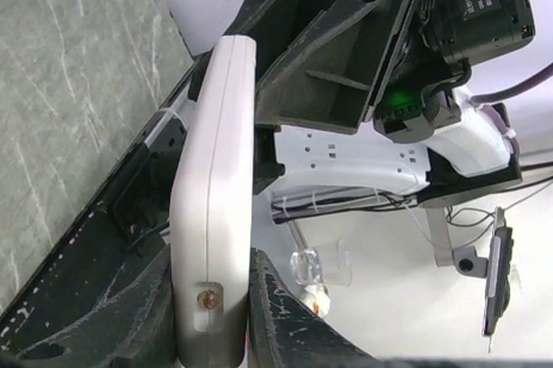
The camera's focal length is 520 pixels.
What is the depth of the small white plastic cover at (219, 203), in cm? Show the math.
Real size ≈ 1.6 cm
Opposite edges: (170, 201), (250, 205)
Size in the image = √((250 − 170)² + (205 − 201)²) = 80 px
Distance = focal length × real size / size in the image = 520 × 1.6 / 80 = 10.4 cm
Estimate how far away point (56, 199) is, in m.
0.460
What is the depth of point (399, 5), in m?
0.238
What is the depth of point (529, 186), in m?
0.795
